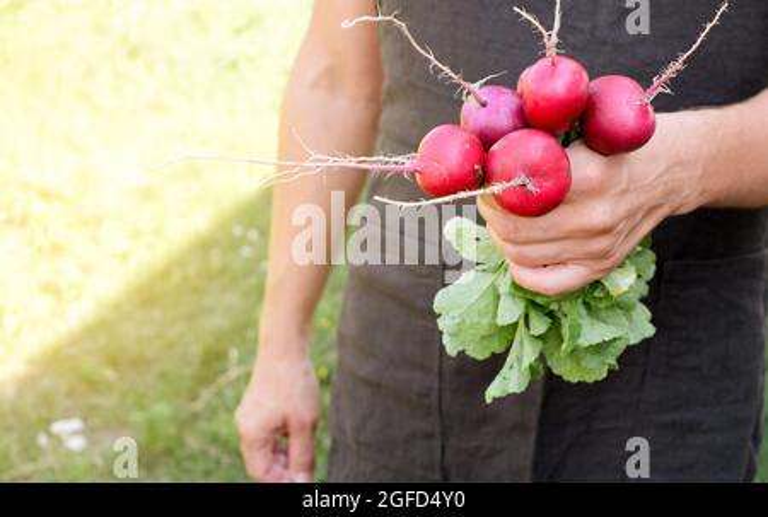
camera depth of the dark purple radish near [478, 96]: 920mm
range to the green leaves near [540, 318]: 1027mm
the red radish near [529, 173] z-depth: 885mm
the radish root near [465, 193] distance from viewpoint: 906mm
camera proximity the spot at pixel [753, 267] vs the spot at pixel [674, 137]: the spot at pixel [674, 137]
depth of the spot at pixel [587, 321]: 1026mm
